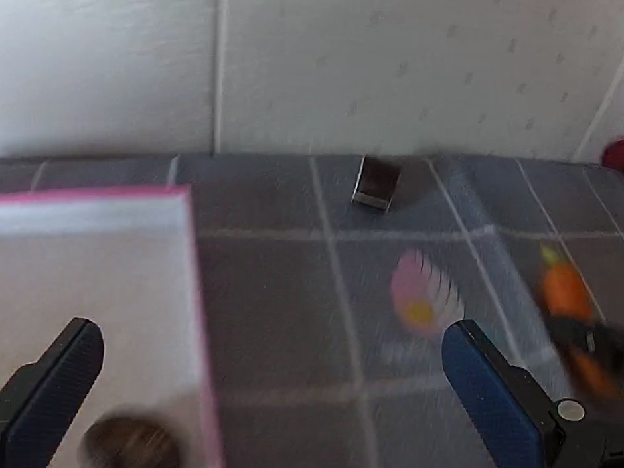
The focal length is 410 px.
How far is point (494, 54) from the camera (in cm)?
27.3
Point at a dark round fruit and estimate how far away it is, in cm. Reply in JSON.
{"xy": [133, 456], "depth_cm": 13.1}
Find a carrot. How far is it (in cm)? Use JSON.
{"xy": [565, 290], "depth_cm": 20.3}
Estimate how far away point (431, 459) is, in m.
0.159
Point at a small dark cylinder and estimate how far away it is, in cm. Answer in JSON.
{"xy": [375, 184], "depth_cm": 25.7}
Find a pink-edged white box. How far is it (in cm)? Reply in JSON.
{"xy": [56, 283], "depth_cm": 20.7}
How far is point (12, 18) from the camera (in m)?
0.210
